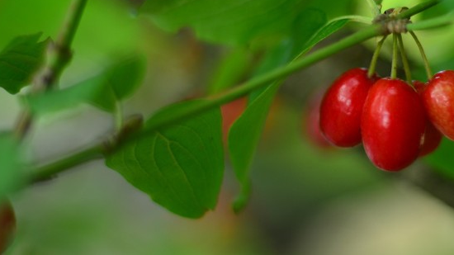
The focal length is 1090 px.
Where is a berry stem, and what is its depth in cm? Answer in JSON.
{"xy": [422, 54], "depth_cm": 19.6}
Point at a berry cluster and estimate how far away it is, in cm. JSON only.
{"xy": [401, 115], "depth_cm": 18.5}
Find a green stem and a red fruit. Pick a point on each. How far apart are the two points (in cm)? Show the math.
Green stem: at (404, 59), depth ≈ 19.3 cm
Red fruit: at (392, 125), depth ≈ 18.4 cm
Offset across the image ≈ 1.1 cm
Depth offset = 19.3 - 18.4 = 0.9 cm
Straight-line distance = √(offset across the image² + depth offset²) = √(1.1² + 0.9²) = 1.4 cm
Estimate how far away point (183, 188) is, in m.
0.208
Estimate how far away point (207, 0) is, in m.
0.211
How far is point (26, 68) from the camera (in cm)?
19.5
